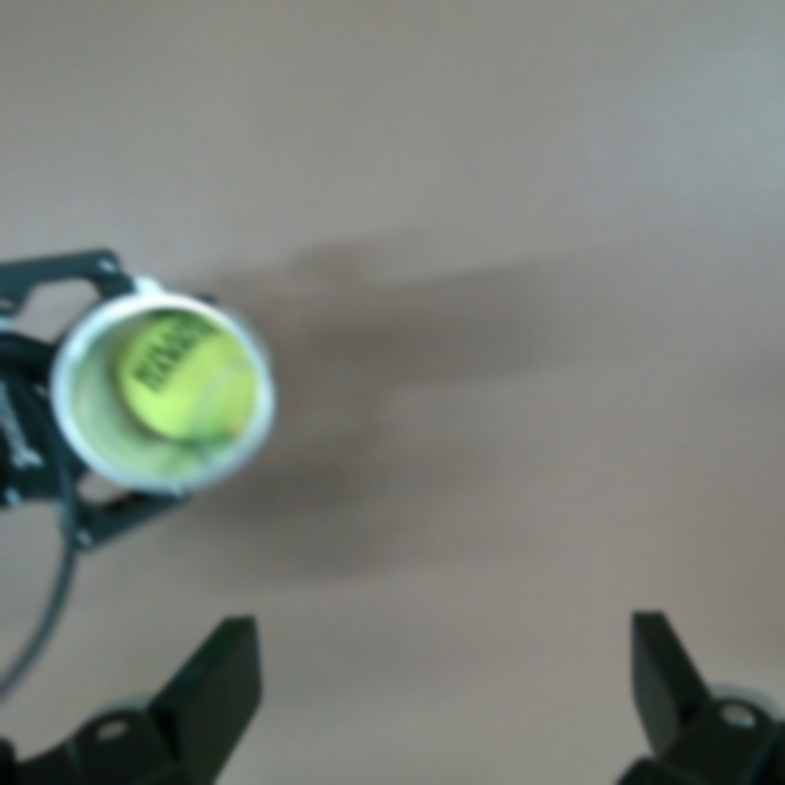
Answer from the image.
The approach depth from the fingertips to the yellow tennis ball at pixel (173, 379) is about 106 mm.
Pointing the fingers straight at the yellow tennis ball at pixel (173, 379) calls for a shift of 119 mm to the left and 54 mm up.
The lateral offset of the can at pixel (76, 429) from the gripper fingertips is 151 mm to the left.
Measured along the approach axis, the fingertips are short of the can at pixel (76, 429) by 90 mm.
